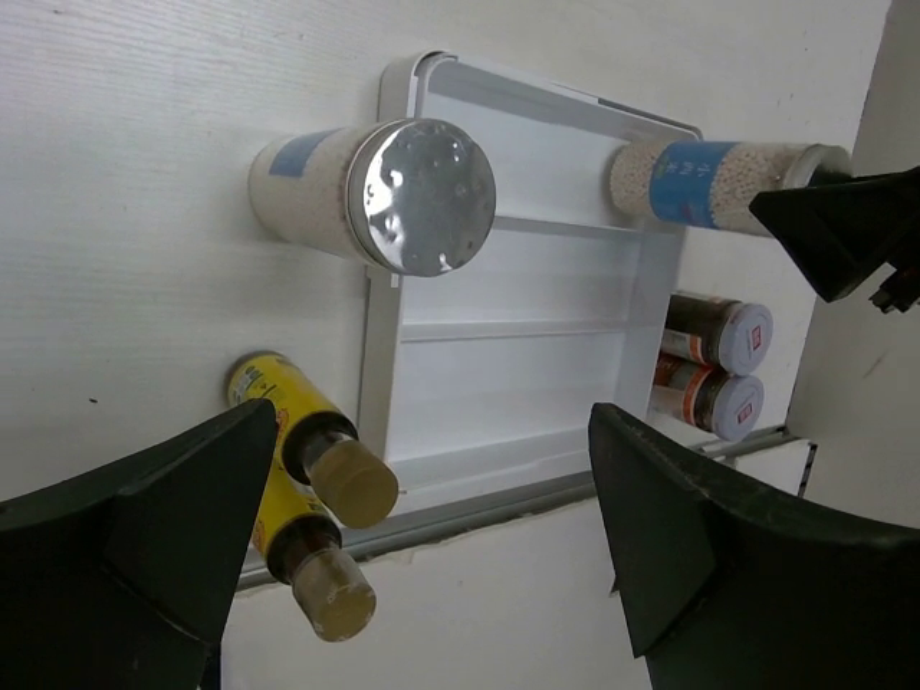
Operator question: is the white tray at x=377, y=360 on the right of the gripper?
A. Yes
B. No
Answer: B.
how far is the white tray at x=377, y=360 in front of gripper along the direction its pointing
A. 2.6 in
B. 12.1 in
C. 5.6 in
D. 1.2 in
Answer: C.
